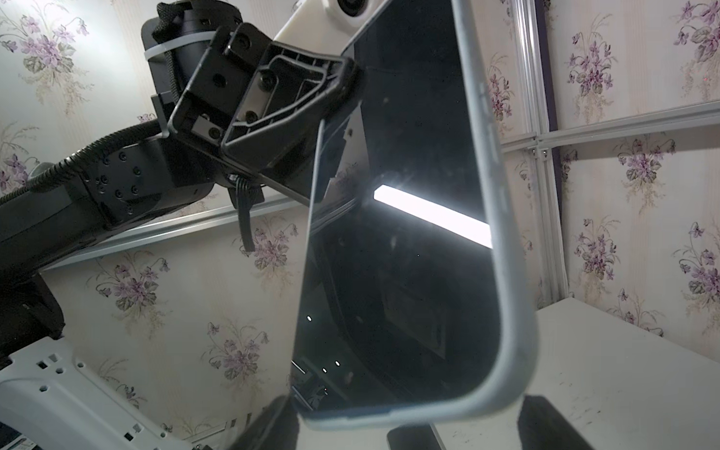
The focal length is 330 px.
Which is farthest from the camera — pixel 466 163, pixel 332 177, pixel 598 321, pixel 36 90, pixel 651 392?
pixel 598 321

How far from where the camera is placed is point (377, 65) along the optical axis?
125 millimetres

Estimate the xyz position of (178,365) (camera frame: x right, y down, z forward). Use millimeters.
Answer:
(-339, 251, 682)

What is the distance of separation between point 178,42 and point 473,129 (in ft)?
0.843

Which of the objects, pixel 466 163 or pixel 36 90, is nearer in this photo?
pixel 466 163

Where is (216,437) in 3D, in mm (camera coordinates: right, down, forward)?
(-268, 379, 672)

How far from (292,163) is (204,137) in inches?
2.00

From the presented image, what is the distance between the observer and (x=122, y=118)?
2.039 ft

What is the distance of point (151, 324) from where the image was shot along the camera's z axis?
26.27 inches

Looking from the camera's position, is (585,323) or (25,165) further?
(585,323)

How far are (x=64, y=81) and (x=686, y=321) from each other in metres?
1.130

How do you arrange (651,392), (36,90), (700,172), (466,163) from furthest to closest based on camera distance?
(36,90) → (700,172) → (651,392) → (466,163)

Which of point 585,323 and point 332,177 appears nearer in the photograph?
point 332,177

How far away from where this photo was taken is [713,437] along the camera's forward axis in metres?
0.359

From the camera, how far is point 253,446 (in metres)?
0.075

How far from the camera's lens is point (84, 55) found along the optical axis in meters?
0.602

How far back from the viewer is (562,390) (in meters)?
0.506

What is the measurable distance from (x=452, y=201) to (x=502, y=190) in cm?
1.1

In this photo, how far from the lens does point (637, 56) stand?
1.785 feet

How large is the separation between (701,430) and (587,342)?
8.72 inches

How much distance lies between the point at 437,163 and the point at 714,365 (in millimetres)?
708

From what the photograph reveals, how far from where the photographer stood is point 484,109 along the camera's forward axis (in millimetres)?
72

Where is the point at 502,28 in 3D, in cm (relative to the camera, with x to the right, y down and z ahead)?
(33.3, -42.7, 71.8)
